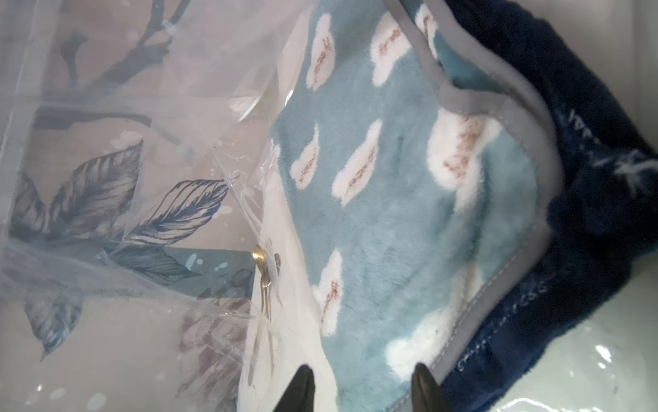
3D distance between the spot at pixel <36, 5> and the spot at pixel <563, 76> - 61.9 cm
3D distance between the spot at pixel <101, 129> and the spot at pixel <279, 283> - 37.9 cm
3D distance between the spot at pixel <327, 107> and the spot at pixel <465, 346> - 22.6 cm
